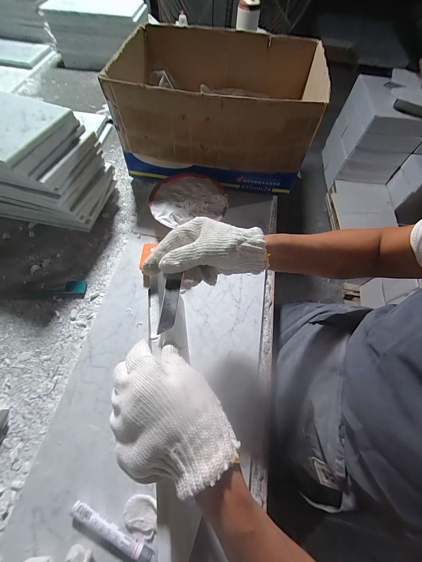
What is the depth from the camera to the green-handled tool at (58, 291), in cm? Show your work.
Opposite edges: (21, 292), (86, 289)
Physical size parallel to the image plane ~ 12.8 cm
Size in pixels = sqrt((86 - 21)**2 + (292 - 289)**2) = 65 px
Focal length ~ 220 px
Depth = focal length * physical size / size in pixels = 220 * 12.8 / 65 = 43.3 cm
